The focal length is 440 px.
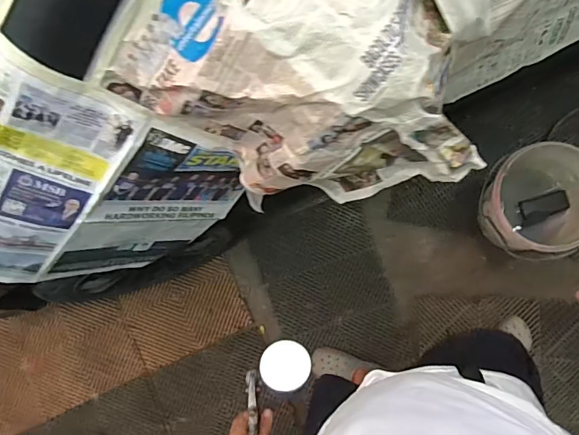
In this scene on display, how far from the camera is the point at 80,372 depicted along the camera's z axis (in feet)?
5.170

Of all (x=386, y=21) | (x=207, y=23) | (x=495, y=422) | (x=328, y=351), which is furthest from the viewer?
(x=328, y=351)

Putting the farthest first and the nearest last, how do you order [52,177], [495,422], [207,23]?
[52,177], [207,23], [495,422]

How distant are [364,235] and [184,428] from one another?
2.957 ft

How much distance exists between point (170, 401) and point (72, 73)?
3.993 ft

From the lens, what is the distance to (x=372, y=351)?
1.471 metres

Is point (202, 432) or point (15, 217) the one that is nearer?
point (15, 217)

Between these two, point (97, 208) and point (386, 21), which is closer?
point (386, 21)

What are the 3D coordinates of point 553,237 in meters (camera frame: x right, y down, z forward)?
(0.865, 0.064, 1.368)

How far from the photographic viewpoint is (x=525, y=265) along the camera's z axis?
1.402 m

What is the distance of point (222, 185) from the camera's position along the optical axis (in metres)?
0.951

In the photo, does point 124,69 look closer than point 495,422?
No

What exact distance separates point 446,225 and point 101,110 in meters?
1.133

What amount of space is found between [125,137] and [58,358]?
1202 mm

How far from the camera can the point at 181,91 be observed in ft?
2.082

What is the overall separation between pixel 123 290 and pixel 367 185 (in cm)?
97.7

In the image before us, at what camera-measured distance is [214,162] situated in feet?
2.728

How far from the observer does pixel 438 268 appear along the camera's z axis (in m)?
1.455

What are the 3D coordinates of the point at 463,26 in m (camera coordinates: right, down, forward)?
(0.255, -0.274, 0.639)

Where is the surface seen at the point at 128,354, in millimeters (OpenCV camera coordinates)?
(-539, 471, 1544)

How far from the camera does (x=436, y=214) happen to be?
1462 mm

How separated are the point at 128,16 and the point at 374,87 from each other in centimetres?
31.7

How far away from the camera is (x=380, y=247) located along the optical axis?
59.81 inches
